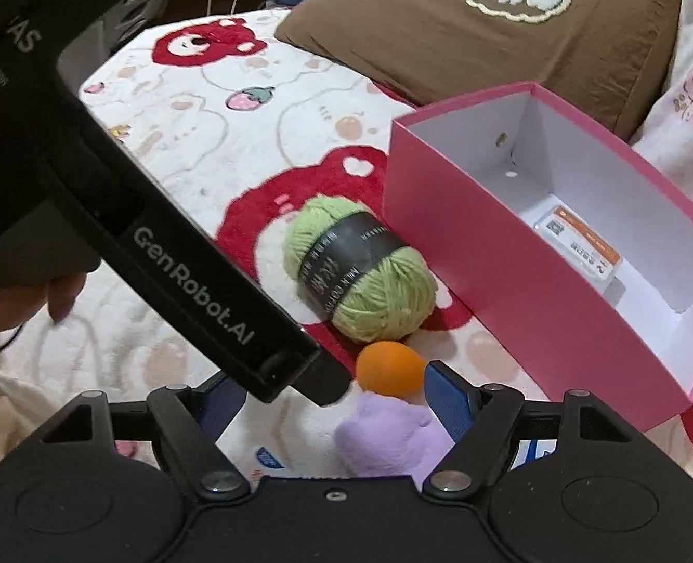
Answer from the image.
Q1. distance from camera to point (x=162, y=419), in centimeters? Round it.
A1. about 7 centimeters

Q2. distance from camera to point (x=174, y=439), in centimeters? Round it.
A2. about 7 centimeters

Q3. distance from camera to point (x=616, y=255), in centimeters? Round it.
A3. about 30 centimeters

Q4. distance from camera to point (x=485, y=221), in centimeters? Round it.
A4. about 24 centimeters

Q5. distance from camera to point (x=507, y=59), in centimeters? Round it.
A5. about 37 centimeters

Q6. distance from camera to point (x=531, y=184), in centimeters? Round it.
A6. about 40 centimeters

